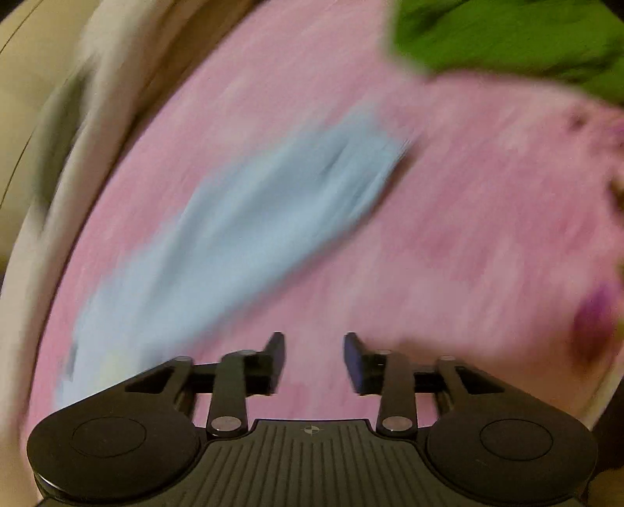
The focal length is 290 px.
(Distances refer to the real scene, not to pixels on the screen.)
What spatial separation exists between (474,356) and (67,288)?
0.631 metres

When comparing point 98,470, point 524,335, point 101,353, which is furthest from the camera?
point 101,353

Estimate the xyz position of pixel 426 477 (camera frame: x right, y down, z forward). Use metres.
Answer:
(0.023, 0.038, 0.042)

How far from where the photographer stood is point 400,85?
0.714 feet

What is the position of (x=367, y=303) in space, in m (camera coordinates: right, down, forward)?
(0.046, 0.019, 0.206)

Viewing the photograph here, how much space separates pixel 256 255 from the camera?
25.0 cm

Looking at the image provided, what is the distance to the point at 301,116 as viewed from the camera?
0.261 meters

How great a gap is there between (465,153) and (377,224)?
0.297 feet

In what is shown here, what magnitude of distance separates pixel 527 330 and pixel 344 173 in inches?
7.07

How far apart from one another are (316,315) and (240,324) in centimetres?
7.1

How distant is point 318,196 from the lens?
0.760 ft

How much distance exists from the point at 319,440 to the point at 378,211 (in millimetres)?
184

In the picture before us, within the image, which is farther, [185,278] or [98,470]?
[185,278]

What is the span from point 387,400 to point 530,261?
160 millimetres

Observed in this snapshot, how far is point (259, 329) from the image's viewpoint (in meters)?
0.241

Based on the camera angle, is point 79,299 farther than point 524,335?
Yes

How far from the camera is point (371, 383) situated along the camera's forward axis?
95mm

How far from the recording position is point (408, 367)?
88 millimetres

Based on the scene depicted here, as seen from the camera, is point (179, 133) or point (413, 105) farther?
point (179, 133)

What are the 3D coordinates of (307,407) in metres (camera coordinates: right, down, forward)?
(0.004, 0.100, 0.211)

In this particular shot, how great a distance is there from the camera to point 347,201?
8.64 inches

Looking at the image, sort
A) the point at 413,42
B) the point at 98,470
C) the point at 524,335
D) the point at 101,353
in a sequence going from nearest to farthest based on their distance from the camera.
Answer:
the point at 98,470
the point at 524,335
the point at 413,42
the point at 101,353

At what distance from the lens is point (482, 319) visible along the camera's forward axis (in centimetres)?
16.7
